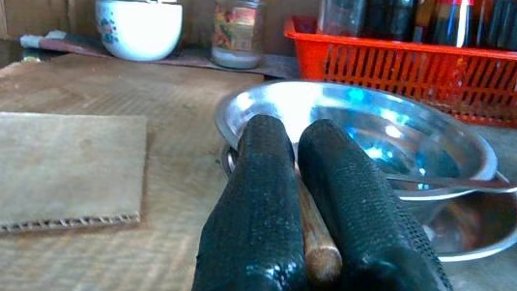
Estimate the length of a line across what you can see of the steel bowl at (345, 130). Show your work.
True size ≈ 14.7 cm
Endpoints: (230, 95), (493, 176)
Size in pixels = √((493 − 230)² + (176 − 95)²) = 275 px
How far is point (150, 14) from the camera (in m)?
0.498
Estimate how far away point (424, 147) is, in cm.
24.2
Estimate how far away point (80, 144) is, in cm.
25.3
